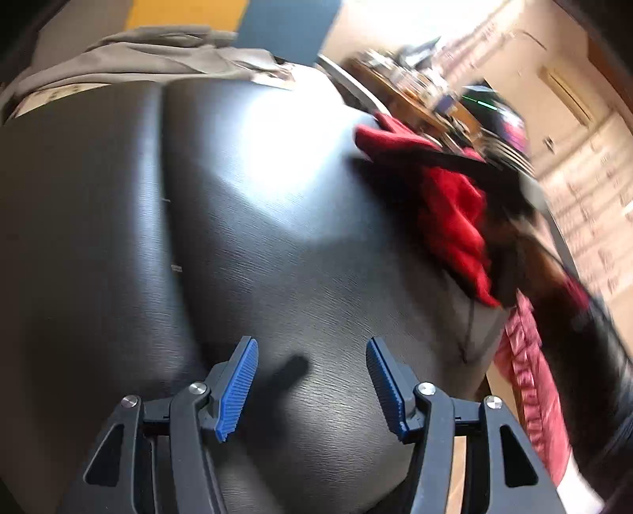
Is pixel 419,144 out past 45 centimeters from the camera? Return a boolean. False
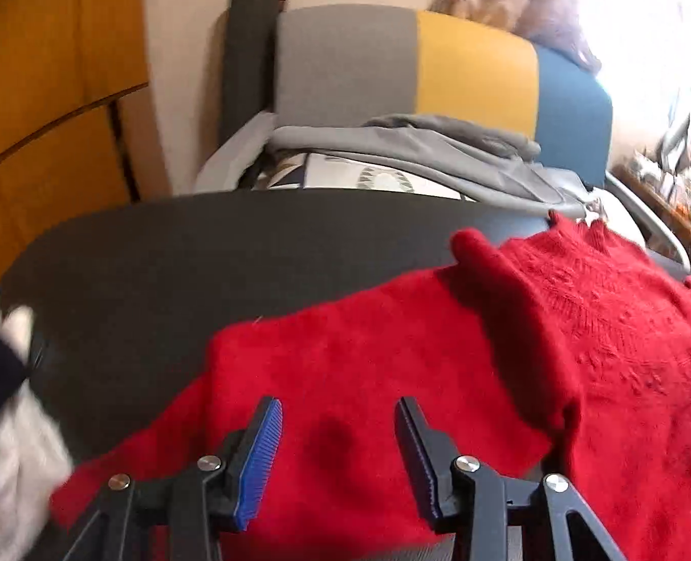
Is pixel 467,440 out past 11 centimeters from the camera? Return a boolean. True
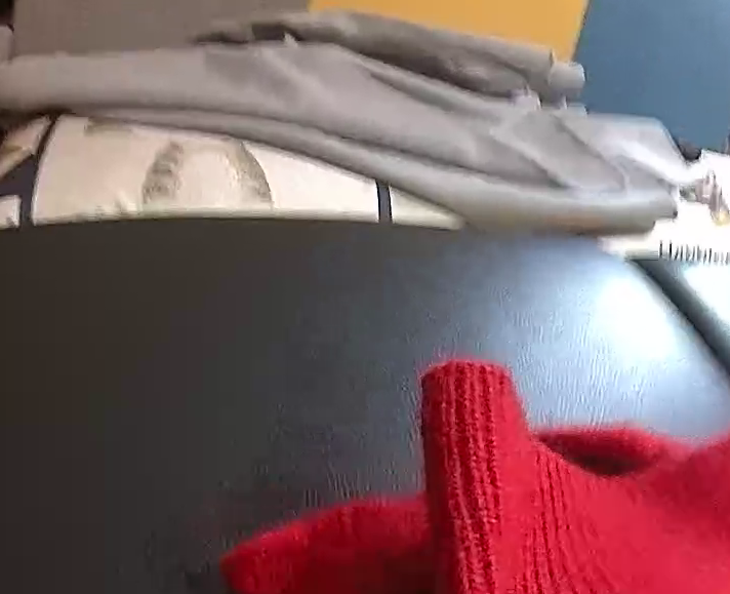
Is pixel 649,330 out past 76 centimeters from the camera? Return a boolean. False
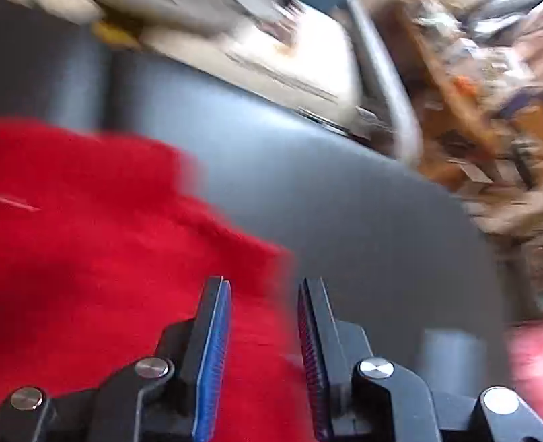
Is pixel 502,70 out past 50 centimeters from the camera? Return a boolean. True
